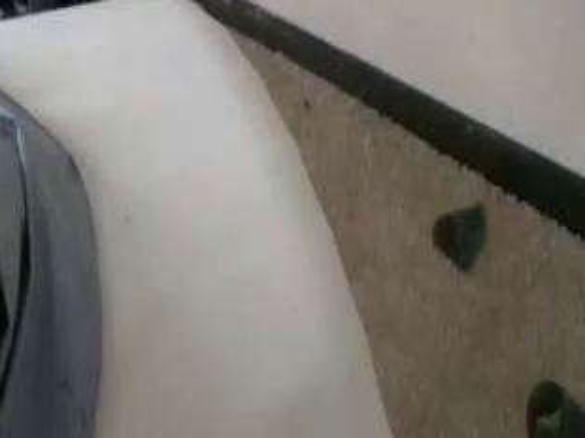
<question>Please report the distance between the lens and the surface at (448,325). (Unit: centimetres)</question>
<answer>Approximately 51.7 cm.</answer>
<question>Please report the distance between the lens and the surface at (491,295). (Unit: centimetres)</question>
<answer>Approximately 50.8 cm.</answer>
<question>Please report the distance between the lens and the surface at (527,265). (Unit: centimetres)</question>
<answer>Approximately 50.2 cm.</answer>
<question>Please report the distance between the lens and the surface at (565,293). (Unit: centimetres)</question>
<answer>Approximately 48.3 cm.</answer>
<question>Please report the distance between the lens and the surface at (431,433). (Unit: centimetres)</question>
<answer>Approximately 49.1 cm.</answer>
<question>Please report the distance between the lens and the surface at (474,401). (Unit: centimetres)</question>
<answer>Approximately 48.6 cm.</answer>
